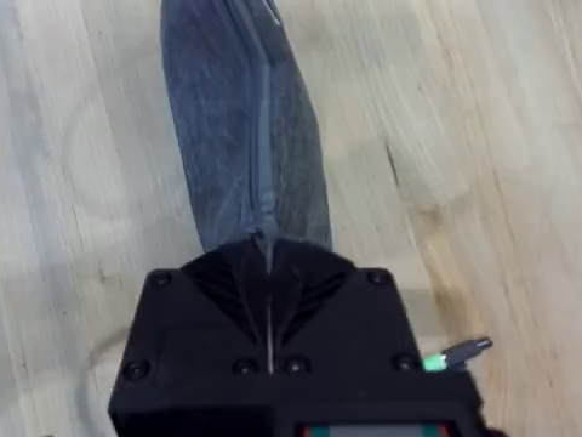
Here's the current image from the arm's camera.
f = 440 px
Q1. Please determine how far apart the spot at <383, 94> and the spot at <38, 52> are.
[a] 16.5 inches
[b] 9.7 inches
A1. [b] 9.7 inches

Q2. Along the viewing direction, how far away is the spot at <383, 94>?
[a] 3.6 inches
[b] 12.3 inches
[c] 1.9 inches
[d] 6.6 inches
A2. [b] 12.3 inches

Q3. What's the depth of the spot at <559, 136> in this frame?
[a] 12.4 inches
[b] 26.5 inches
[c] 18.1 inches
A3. [a] 12.4 inches

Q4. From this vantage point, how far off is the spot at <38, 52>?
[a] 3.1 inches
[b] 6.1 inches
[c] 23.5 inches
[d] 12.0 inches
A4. [d] 12.0 inches

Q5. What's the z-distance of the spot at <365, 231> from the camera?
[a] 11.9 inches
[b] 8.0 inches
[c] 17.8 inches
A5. [a] 11.9 inches

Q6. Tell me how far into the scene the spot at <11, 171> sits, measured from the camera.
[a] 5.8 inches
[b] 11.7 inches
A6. [b] 11.7 inches

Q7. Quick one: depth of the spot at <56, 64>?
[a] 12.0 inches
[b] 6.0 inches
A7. [a] 12.0 inches

